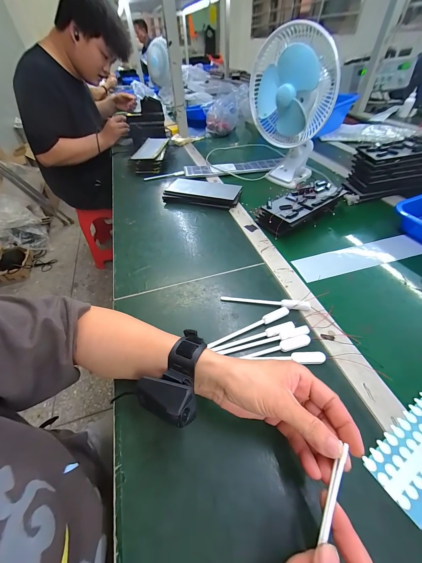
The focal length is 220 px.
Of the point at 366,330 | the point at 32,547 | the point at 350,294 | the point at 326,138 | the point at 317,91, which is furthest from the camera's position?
the point at 326,138

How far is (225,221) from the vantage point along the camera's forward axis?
55.4 cm

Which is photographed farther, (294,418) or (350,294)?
(350,294)

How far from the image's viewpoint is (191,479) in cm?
23.3

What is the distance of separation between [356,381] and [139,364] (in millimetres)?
278

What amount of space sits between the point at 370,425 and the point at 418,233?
0.412m

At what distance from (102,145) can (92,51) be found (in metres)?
0.331

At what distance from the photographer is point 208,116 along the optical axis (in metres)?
1.033

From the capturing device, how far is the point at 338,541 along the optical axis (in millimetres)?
165

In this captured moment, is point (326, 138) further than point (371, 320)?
Yes

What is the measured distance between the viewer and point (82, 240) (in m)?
1.615

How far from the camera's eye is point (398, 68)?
1.117 meters

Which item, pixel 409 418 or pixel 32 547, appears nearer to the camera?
pixel 32 547

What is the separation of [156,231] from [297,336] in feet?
1.291

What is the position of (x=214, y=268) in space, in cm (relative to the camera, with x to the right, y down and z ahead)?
(0.6, -2.4, 44.1)

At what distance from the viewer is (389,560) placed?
193mm

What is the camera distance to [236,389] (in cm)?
21.3

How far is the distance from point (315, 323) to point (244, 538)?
26.0 centimetres

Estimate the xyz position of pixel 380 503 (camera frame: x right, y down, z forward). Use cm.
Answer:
(16.4, 21.7, 21.7)

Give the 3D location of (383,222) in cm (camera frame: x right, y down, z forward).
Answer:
(38.6, -13.1, 51.4)

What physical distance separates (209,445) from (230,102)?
118.2cm

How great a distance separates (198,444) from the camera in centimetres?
25.5

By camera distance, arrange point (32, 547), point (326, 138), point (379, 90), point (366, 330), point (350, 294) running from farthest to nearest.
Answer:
point (379, 90) > point (326, 138) > point (350, 294) > point (366, 330) > point (32, 547)
